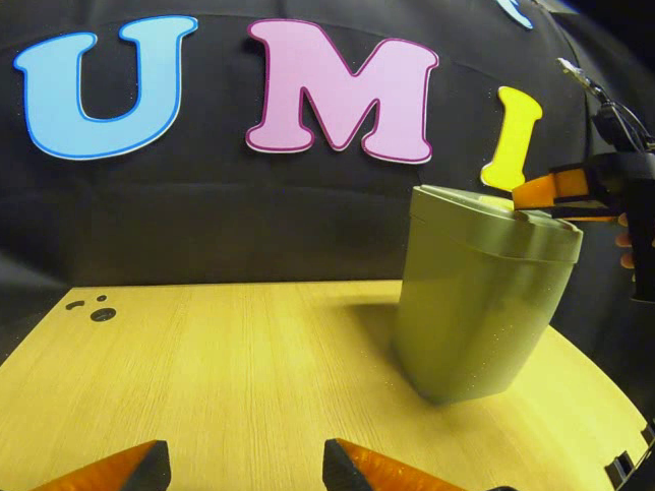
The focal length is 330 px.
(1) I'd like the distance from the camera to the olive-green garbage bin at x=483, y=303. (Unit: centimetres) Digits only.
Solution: 32.9
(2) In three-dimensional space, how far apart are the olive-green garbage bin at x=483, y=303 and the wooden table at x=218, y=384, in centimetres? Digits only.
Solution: 36.0
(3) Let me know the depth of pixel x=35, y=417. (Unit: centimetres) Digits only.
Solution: 23.0
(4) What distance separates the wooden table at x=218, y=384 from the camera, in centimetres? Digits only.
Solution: 38.6
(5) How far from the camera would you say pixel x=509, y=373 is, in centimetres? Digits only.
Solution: 40.4
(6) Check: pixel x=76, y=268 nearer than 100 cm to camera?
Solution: Yes.
